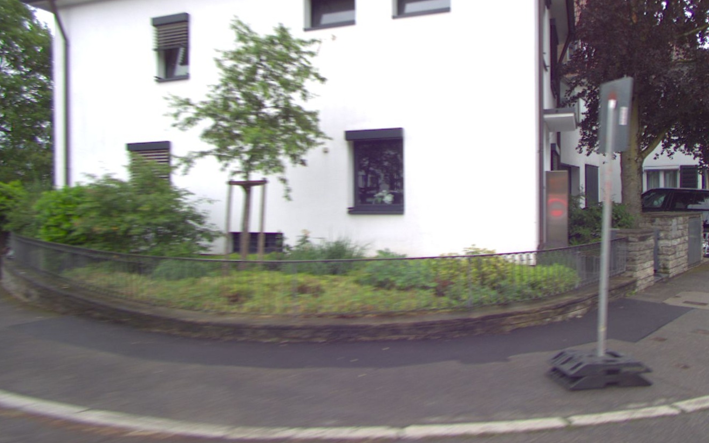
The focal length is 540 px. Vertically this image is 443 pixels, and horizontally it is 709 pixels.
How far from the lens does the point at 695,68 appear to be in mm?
12460

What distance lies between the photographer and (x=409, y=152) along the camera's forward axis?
10.3 m

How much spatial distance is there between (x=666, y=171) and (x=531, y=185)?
14.5 m

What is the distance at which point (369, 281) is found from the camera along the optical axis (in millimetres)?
7925

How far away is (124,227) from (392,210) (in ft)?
16.1

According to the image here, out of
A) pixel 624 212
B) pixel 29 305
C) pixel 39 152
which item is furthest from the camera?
pixel 39 152

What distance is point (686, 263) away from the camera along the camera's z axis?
438 inches

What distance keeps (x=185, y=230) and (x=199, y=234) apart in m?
0.27

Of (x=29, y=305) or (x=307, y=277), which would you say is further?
(x=29, y=305)

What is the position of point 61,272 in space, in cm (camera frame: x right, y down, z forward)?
(-483, 80, 927)

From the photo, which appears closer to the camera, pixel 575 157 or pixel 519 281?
pixel 519 281

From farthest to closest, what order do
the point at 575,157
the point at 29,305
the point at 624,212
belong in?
the point at 575,157, the point at 624,212, the point at 29,305

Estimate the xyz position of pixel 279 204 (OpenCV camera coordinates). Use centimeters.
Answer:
(-158, -36, 1152)

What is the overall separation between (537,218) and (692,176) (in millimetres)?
14402

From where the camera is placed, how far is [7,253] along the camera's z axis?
47.5ft

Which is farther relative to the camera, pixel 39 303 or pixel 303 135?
pixel 39 303

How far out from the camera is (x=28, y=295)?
408 inches

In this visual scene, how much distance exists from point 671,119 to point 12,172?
66.6ft

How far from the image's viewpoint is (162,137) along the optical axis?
1272 cm

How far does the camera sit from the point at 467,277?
753 cm

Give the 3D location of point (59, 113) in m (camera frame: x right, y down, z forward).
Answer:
(-7.44, -2.66, 14.03)

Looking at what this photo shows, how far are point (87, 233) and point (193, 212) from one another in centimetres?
228

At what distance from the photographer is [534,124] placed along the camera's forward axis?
928 cm
